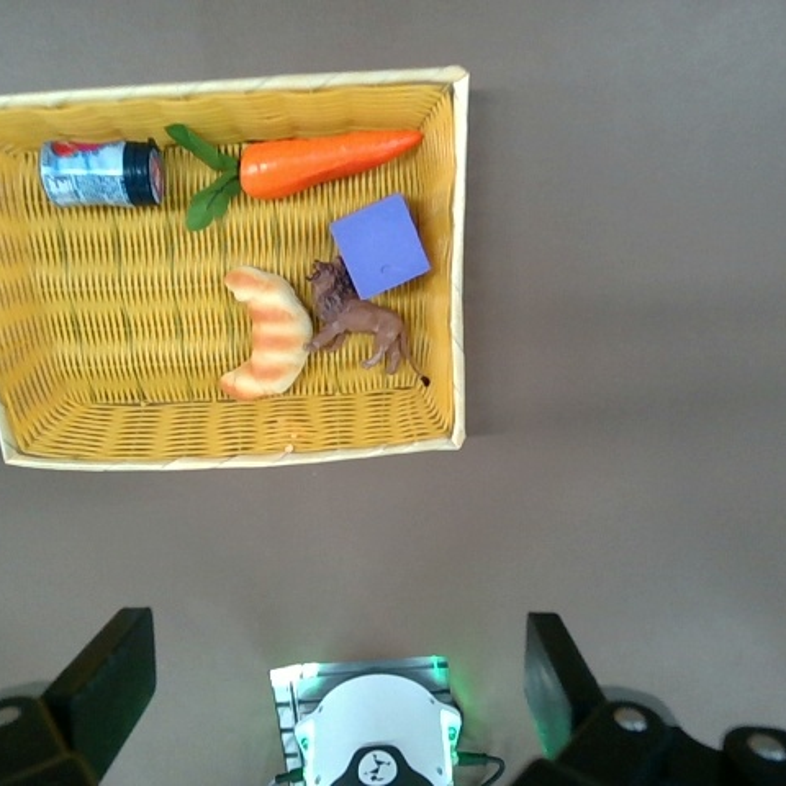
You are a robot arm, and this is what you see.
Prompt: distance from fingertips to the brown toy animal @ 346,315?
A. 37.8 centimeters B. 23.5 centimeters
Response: A.

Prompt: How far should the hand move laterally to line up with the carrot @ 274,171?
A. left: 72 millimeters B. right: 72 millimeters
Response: A.

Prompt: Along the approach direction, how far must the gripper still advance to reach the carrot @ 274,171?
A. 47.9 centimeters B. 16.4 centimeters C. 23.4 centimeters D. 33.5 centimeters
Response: D.

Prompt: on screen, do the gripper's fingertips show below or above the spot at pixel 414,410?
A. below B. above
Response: A.

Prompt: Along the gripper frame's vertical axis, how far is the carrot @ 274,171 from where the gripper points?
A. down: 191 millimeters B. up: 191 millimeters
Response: B.

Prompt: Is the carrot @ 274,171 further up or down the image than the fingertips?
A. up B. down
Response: A.

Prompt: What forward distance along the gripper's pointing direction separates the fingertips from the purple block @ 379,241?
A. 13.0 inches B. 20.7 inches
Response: A.

